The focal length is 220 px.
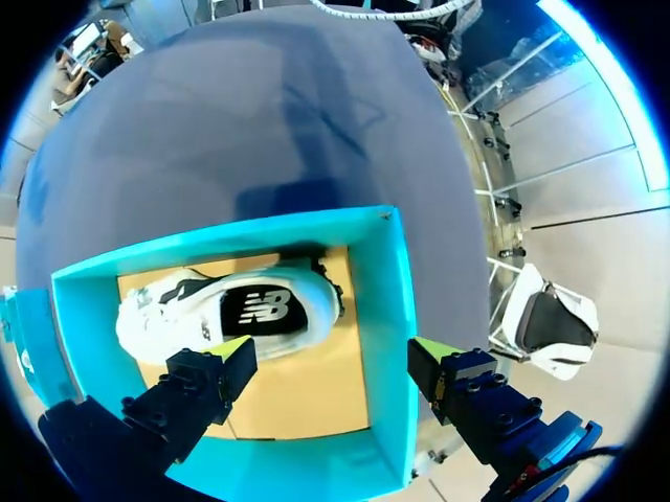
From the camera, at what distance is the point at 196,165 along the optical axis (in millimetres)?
248

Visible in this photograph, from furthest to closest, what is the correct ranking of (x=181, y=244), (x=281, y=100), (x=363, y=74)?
1. (x=363, y=74)
2. (x=281, y=100)
3. (x=181, y=244)

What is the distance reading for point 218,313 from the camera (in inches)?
5.74

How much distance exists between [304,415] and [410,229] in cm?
30.2

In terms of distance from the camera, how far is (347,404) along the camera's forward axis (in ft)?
0.856

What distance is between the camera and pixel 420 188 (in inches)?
11.50

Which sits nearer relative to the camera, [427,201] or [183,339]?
[183,339]

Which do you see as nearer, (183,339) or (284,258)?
(183,339)

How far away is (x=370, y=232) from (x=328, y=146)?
164 mm

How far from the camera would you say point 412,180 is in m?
0.291

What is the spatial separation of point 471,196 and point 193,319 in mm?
408

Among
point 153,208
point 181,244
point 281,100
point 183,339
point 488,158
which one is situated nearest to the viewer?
point 181,244

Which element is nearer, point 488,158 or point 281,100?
point 281,100

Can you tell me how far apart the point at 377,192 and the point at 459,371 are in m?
0.252

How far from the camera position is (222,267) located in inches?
9.73

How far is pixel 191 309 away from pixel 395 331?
16.3 centimetres

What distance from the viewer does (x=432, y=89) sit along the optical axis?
31.0 centimetres

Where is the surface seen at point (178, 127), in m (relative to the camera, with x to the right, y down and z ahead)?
(-0.246, -0.205, 0.243)

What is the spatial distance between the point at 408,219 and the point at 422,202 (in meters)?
0.036

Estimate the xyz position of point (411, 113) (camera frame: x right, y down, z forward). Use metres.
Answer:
(0.132, -0.239, 0.298)

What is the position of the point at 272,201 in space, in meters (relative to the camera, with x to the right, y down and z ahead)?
(-0.075, -0.068, 0.262)

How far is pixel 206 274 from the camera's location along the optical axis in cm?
24.4

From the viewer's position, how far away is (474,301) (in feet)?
0.993
